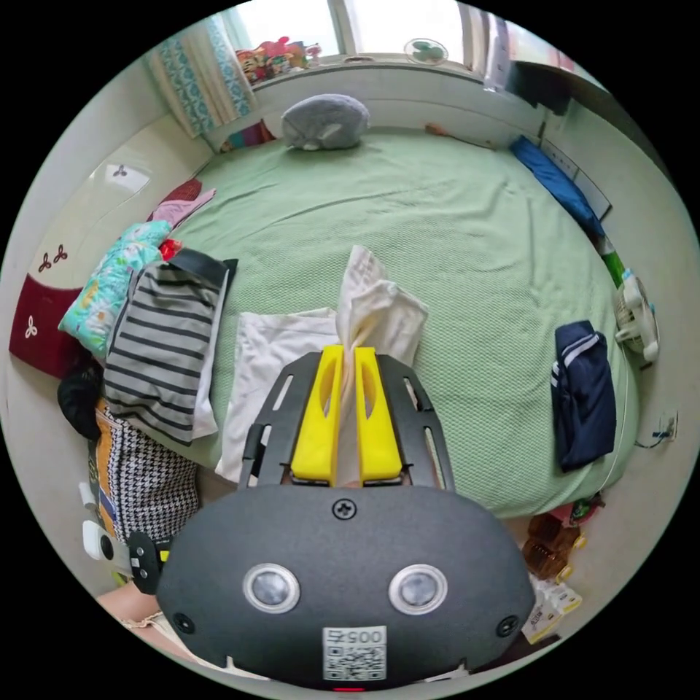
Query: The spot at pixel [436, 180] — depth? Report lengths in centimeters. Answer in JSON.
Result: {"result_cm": 55.0}
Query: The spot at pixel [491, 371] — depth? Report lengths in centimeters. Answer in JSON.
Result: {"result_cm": 34.8}
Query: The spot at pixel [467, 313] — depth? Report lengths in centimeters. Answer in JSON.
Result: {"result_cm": 38.3}
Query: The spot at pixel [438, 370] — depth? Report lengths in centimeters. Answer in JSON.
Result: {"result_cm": 36.3}
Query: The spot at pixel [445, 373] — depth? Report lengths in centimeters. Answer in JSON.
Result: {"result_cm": 35.9}
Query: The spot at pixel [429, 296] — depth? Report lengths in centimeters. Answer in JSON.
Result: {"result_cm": 40.7}
